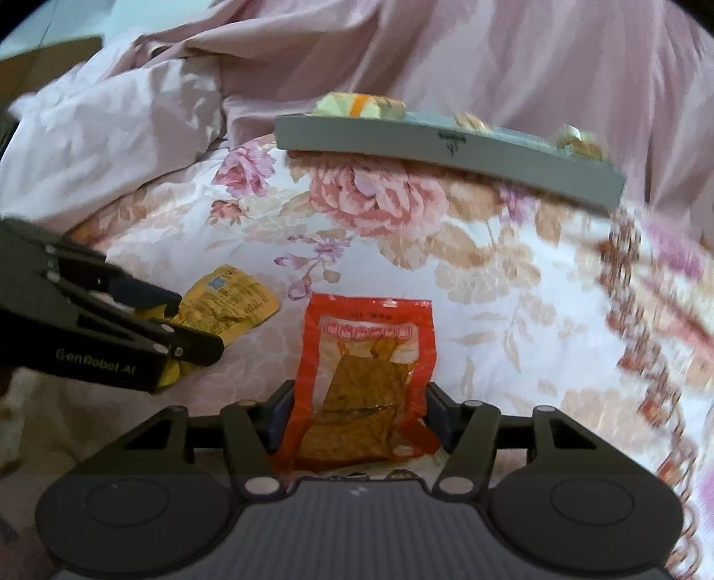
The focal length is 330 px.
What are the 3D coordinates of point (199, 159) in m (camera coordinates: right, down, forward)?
(-0.250, -0.235, 0.432)

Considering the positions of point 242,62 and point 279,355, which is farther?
point 242,62

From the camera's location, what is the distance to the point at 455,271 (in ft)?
0.83

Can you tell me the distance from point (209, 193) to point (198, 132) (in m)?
0.16

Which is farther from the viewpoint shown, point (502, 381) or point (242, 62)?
point (242, 62)

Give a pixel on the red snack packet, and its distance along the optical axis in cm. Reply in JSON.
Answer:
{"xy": [366, 357], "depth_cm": 15.9}

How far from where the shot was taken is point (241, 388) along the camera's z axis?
0.529ft

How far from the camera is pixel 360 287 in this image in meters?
0.24

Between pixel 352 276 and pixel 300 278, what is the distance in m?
0.04

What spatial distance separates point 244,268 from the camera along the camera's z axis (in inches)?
9.72

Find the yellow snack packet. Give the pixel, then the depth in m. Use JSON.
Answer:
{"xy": [232, 304], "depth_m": 0.204}

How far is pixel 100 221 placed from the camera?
0.27 m

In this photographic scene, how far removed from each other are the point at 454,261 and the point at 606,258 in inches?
6.41

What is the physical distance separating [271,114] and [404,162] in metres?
0.29

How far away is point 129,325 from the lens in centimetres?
11.4

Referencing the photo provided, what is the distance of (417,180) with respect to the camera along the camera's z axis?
0.30 m

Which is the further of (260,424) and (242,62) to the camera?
(242,62)

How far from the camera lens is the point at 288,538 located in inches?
1.66

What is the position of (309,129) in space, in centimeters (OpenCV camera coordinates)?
(-5.1, -18.0, 29.2)
